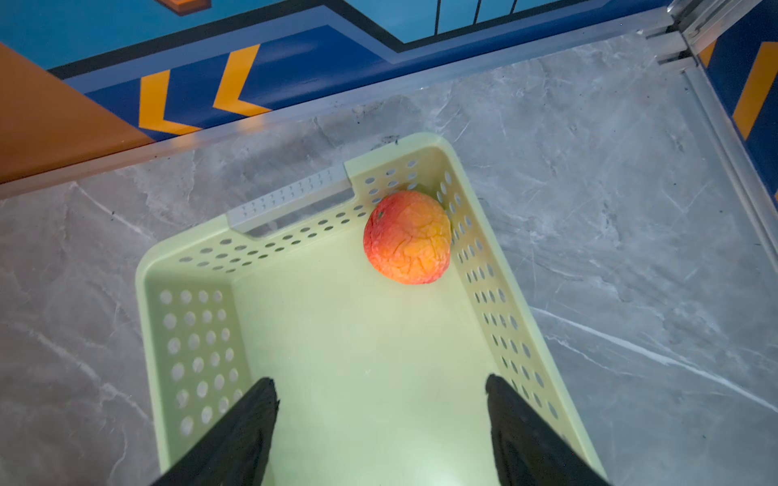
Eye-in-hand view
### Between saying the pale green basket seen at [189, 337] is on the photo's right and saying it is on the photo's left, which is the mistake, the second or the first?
The first

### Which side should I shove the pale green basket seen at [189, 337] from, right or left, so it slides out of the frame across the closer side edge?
Right

